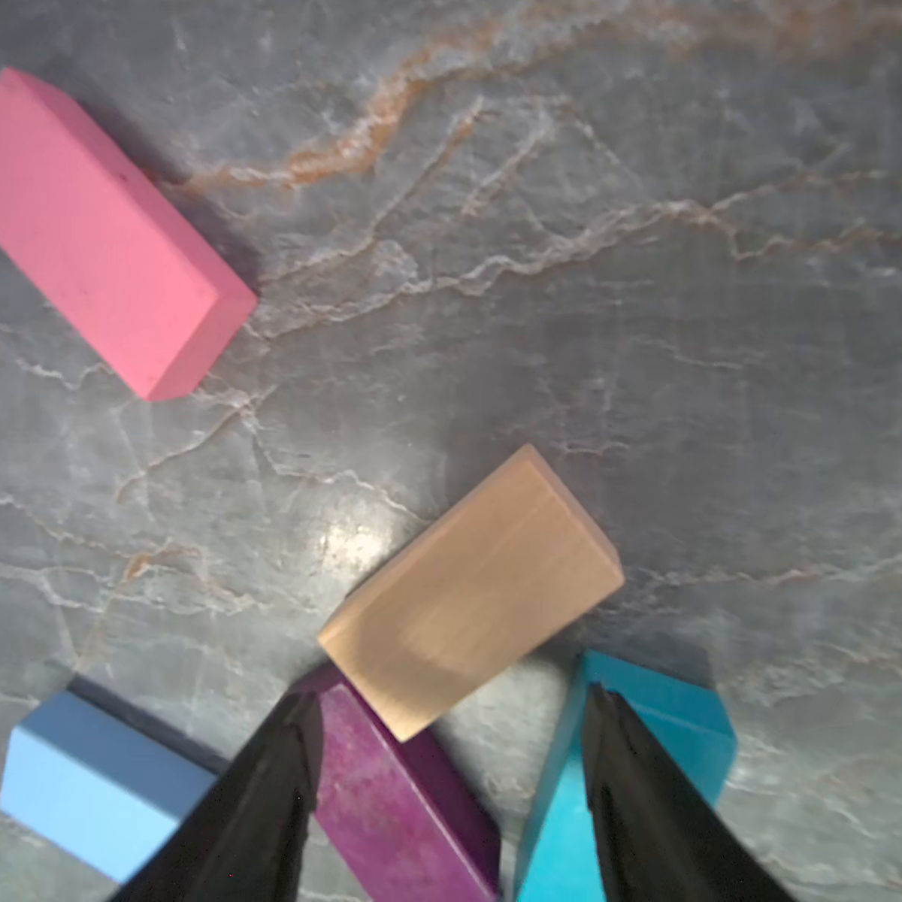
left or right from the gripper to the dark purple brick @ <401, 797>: left
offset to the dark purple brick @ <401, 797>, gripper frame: left 0.4 inches, then down 1.2 inches, then forward 0.2 inches
